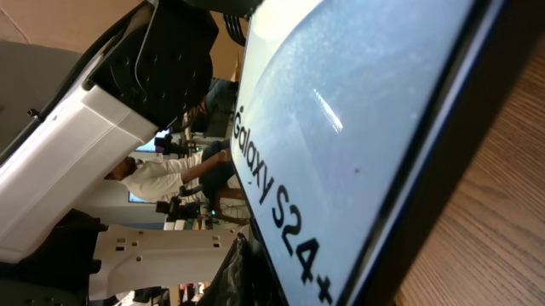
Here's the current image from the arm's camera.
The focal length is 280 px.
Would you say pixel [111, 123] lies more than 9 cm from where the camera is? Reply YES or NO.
YES.
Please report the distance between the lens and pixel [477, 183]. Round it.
28 cm.
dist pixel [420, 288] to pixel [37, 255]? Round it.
42 cm.
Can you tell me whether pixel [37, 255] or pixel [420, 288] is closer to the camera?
Pixel [37, 255].
